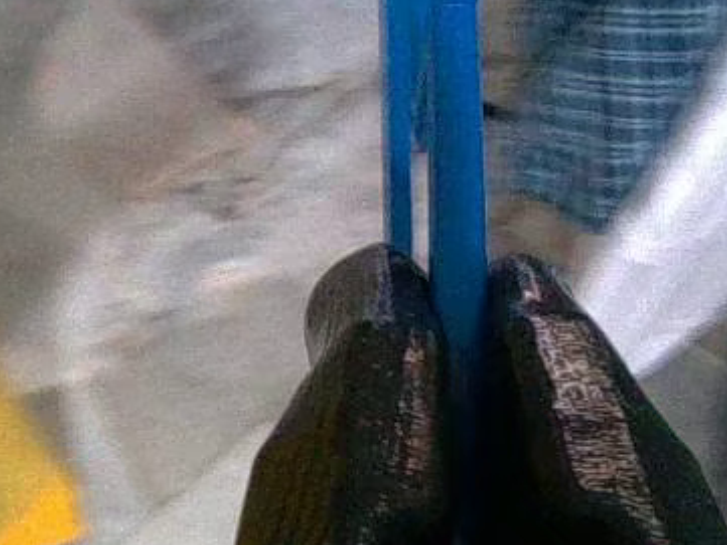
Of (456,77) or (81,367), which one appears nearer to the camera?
(456,77)

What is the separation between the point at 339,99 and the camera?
1.075m

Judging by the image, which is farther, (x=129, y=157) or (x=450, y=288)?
(x=129, y=157)

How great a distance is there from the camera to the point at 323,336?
77mm

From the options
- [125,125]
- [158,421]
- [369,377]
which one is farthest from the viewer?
[125,125]

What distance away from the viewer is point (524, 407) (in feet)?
0.221

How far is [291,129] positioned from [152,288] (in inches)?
11.09

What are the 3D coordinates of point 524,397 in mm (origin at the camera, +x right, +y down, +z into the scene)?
(13, 10, 68)

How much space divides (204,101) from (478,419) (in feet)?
3.234

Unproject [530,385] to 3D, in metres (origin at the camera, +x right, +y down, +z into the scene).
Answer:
(0.014, 0.010, 0.068)

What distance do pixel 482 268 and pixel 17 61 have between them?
3.315 feet

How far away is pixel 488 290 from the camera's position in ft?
0.274

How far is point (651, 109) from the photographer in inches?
18.09

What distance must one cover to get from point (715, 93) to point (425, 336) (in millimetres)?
418

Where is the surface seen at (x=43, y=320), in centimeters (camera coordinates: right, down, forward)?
(-32.6, 5.0, 83.7)

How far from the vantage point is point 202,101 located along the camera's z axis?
39.87 inches

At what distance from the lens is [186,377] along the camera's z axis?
2.776 feet

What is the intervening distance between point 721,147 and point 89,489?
63.1cm

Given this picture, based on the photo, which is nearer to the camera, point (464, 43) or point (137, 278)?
point (464, 43)

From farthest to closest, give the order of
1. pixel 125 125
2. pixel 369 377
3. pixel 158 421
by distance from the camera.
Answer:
1. pixel 125 125
2. pixel 158 421
3. pixel 369 377

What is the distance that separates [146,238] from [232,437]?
242 millimetres

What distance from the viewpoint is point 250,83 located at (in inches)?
41.25

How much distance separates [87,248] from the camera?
88.0 centimetres
